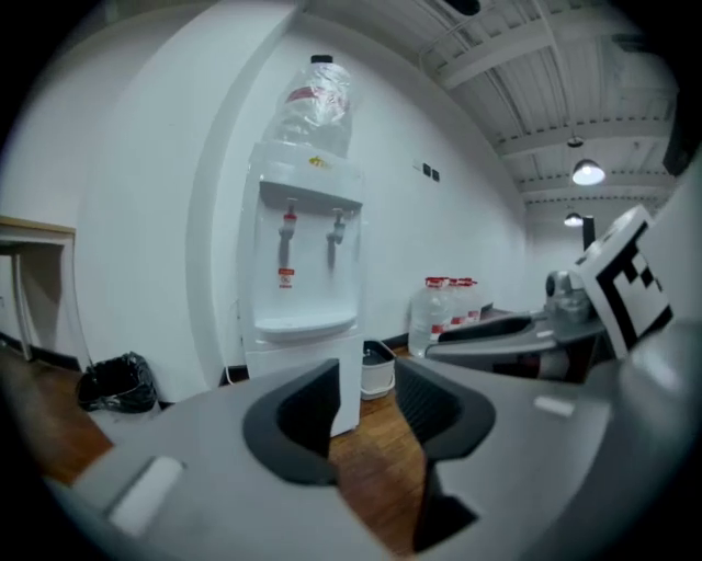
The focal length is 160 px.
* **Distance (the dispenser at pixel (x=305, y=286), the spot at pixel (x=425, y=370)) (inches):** 12.7
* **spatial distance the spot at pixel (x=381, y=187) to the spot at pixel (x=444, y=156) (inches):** 38.1
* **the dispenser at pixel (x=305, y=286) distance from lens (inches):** 14.4
